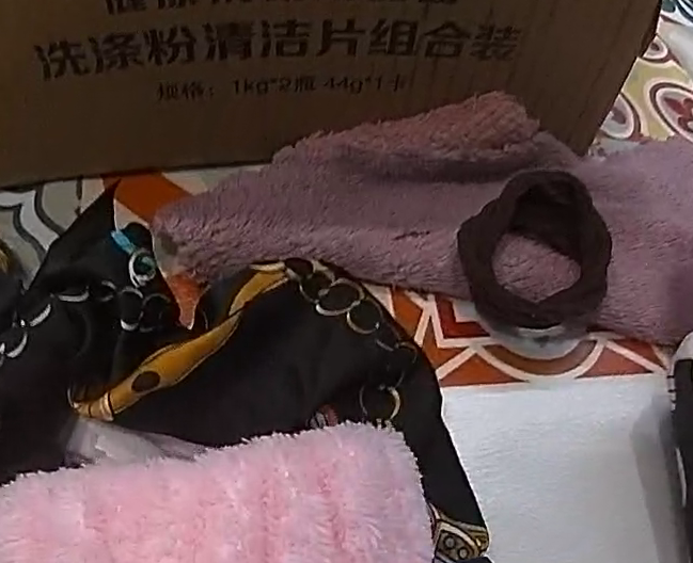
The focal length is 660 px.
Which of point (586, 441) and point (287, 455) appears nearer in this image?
point (287, 455)

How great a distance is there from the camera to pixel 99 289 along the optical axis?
5.24 inches

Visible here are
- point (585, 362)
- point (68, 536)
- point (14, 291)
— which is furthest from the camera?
point (585, 362)

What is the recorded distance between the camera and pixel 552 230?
7.61 inches

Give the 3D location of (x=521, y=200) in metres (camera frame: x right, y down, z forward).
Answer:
(0.052, -0.024, 0.189)

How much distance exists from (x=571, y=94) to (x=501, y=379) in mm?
95

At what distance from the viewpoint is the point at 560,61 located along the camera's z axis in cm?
18.9

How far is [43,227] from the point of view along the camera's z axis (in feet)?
0.643

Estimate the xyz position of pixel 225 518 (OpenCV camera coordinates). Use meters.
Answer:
(-0.016, 0.033, 0.085)

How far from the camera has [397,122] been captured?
0.202m

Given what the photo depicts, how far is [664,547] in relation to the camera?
0.530 ft

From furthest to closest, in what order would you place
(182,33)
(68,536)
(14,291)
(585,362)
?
(585,362) > (182,33) > (14,291) > (68,536)

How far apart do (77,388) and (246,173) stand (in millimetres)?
89

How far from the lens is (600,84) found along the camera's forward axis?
0.198 meters

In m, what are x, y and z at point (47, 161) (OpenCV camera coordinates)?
(-0.094, -0.041, 0.194)

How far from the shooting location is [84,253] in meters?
0.137

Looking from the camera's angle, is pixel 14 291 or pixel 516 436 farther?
pixel 516 436

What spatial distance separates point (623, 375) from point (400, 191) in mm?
89

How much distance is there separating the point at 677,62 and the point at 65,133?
28.8cm

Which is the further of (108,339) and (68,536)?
(108,339)

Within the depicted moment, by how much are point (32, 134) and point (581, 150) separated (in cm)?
18.7

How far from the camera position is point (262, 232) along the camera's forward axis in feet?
0.610

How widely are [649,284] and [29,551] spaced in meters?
0.188
